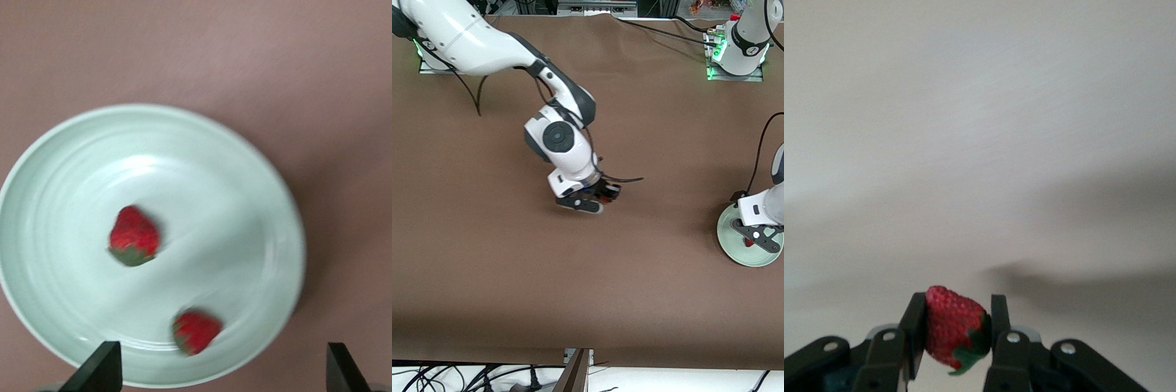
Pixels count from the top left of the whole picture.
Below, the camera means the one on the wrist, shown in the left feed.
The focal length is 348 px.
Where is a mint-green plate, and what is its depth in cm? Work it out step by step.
Pixel: (253, 188)
Edges: (0, 190), (296, 300)
Size in the image = sqrt((296 - 0)^2 + (300 - 190)^2) = 316 px
Actual size ≈ 19.5 cm
Depth = focal length * actual size / size in the image = 348 * 19.5 / 316 = 21.5 cm
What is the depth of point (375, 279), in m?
0.257
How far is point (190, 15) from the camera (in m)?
0.204
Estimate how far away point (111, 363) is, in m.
0.139
